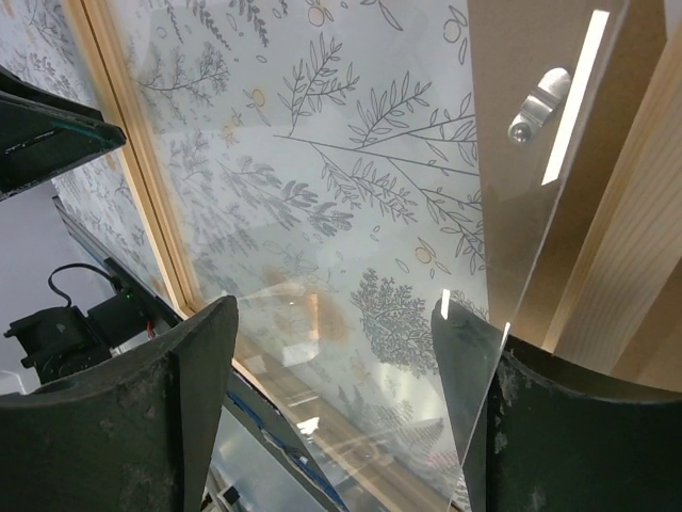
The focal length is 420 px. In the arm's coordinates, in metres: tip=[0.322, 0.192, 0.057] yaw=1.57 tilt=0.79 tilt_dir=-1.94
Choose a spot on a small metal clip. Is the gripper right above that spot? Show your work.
Small metal clip: pixel (550, 93)
Spot straight below the gripper: (408, 251)
Offset right in the image ≈ 0.040 m
Offset up in the image ≈ 0.073 m
Image right, in the arm's axes = (cos(yaw), sin(yaw)) = (cos(1.57), sin(1.57)) = (0.001, 1.000)
Image up, in the arm's axes = (-sin(yaw), cos(yaw)) = (-1.000, 0.001)
Move = offset right × image right + offset up × image up = 0.040 × (0.001, 1.000) + 0.073 × (-1.000, 0.001) = (-0.073, 0.040) m
Target = tip + move = (0.322, 0.192) + (-0.073, 0.040) = (0.249, 0.232) m
Length of the move = √((-0.073)² + 0.040²) = 0.083 m
Lined up (within 0.02 m)? 0.083 ≥ 0.02, so no
